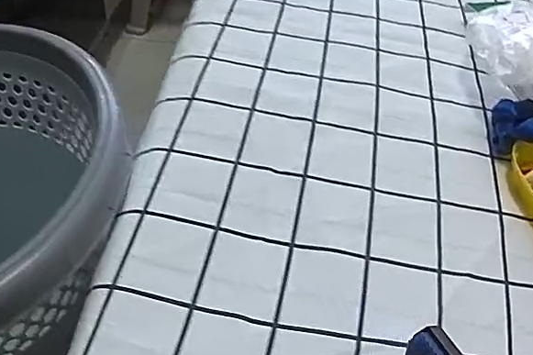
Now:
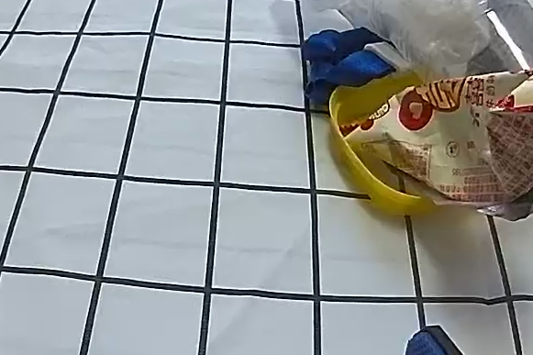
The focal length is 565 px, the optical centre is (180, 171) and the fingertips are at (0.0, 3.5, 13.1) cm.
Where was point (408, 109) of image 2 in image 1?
out of view
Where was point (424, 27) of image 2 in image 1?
out of view
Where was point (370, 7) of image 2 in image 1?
out of view
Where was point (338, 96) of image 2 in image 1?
[516, 148]
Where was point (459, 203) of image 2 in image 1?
out of view
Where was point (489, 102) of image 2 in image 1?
out of view
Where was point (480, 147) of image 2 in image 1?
out of view
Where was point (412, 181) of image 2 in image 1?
out of view
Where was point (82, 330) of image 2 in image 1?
[359, 290]
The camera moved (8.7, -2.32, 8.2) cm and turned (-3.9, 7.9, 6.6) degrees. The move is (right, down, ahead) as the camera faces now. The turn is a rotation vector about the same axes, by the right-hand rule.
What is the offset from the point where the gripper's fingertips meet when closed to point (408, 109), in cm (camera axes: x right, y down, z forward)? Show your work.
Same point in image 1: out of view, so can't triangulate
Depth by eye ≈ 20.5 cm
Right of the camera ≈ 8.8 cm
Down from the camera ≈ -2.4 cm
Offset = (right, down, depth) − fingertips = (8.8, -2.4, 20.5) − (0.0, 3.5, 13.1) = (8.8, -5.9, 7.4) cm
Would the fingertips close on that exact spot? no
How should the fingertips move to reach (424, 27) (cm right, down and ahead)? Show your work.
Same point in image 1: out of view, so can't triangulate
Depth by eye ≈ 21.8 cm
Right of the camera ≈ 10.3 cm
Down from the camera ≈ -6.1 cm
Offset = (right, down, depth) − fingertips = (10.3, -6.1, 21.8) − (0.0, 3.5, 13.1) = (10.3, -9.6, 8.7) cm
Would the fingertips close on that exact spot? no
